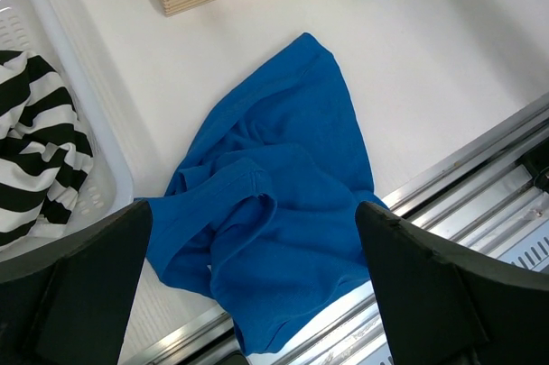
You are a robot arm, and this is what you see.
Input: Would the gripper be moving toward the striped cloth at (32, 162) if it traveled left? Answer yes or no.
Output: Yes
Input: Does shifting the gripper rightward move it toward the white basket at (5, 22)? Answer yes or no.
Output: No
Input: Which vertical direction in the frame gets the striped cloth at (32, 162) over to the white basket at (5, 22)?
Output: Up
